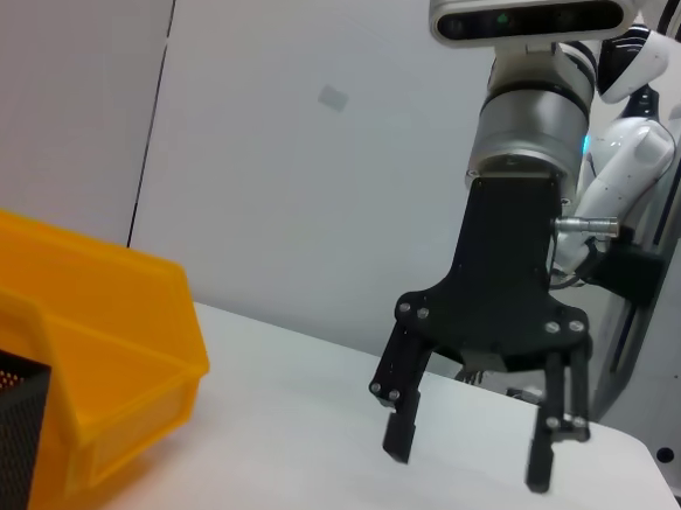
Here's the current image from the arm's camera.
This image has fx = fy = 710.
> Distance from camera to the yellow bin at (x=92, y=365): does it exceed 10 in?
Yes
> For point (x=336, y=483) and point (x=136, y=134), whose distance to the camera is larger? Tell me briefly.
Point (x=136, y=134).
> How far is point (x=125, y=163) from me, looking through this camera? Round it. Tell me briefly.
It's roughly 31 in from the lens.
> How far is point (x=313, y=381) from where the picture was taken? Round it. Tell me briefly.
26 in, roughly.
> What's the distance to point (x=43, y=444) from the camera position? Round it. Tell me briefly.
It's about 13 in away.
